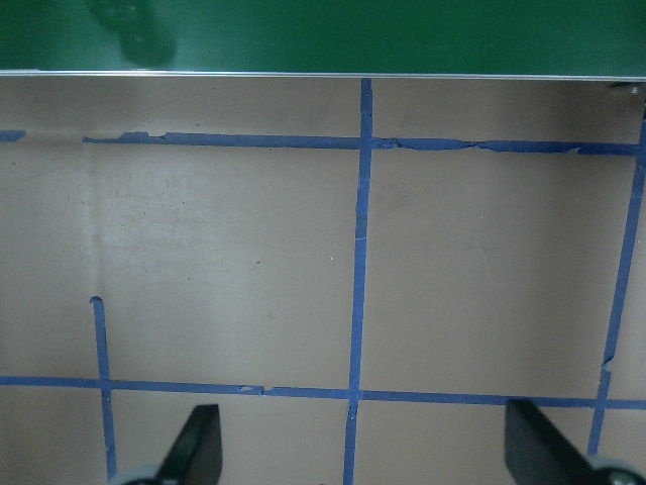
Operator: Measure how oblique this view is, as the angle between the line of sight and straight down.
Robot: 13°.
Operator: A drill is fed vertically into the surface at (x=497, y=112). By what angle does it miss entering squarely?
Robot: 0°.
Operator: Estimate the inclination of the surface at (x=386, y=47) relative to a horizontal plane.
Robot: 6°.
